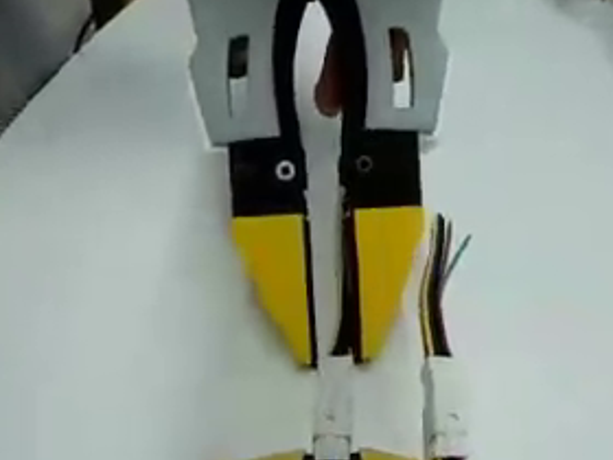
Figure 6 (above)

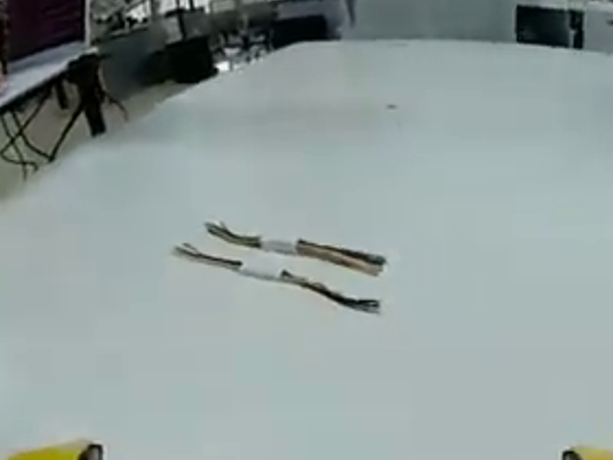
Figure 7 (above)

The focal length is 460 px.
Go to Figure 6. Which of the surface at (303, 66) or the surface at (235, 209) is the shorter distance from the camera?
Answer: the surface at (235, 209)
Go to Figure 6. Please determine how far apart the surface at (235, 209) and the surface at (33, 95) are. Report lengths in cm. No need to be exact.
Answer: approximately 27 cm
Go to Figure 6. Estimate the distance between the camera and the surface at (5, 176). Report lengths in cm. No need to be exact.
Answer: approximately 22 cm
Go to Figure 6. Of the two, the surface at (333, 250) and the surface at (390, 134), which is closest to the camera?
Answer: the surface at (390, 134)
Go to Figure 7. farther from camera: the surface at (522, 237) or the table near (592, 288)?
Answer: the surface at (522, 237)
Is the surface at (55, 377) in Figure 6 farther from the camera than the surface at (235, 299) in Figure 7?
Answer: no
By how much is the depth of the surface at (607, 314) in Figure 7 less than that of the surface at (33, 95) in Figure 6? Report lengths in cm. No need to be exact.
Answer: 6 cm
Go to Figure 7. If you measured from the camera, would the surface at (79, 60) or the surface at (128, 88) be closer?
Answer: the surface at (79, 60)
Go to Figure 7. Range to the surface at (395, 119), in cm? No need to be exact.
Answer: approximately 57 cm
